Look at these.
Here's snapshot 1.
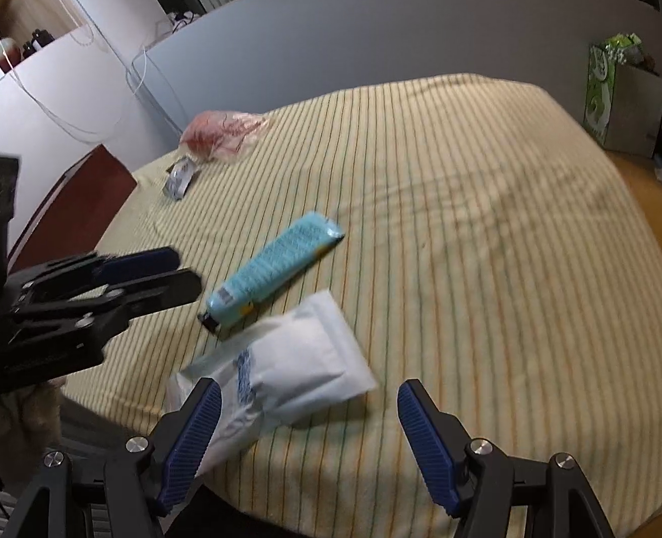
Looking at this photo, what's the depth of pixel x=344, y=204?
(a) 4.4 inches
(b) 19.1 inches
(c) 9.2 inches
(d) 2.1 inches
c
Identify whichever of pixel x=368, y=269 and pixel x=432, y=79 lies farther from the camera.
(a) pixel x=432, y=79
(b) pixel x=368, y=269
a
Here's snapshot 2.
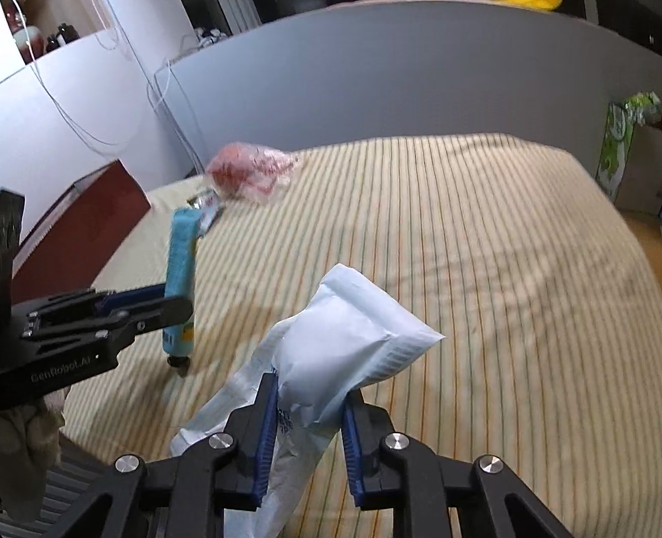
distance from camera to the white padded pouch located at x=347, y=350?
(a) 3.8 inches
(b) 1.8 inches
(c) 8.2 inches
a
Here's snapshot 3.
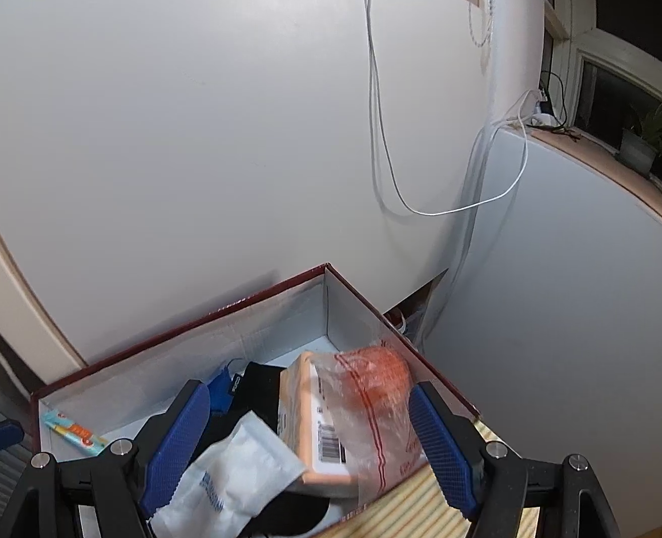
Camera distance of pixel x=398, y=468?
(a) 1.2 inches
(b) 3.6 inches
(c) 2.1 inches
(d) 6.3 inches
d
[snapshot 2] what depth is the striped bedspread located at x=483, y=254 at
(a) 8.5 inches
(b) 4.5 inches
a
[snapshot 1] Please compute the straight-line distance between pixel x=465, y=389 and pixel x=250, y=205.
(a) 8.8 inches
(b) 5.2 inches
a
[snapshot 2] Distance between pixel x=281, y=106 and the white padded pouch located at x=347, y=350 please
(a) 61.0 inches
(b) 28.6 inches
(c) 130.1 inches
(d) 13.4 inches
b
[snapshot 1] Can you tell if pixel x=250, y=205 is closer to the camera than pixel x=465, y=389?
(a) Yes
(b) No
b
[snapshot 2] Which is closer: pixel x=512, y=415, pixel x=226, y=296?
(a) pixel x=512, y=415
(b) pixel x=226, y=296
a
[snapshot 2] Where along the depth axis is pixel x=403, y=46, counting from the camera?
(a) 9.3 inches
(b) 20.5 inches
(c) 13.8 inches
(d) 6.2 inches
b
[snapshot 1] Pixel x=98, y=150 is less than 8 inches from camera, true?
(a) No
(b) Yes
a
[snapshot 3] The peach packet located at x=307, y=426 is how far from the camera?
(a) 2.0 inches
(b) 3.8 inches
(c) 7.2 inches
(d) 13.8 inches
c
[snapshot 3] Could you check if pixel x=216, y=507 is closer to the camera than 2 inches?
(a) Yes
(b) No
b
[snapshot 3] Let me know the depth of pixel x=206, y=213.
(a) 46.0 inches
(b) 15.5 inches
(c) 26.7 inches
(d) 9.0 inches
d
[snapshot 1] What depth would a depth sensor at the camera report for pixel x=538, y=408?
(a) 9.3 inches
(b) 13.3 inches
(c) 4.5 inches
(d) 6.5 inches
c
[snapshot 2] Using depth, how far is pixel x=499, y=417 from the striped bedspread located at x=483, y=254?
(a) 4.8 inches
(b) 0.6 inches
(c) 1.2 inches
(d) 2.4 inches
a
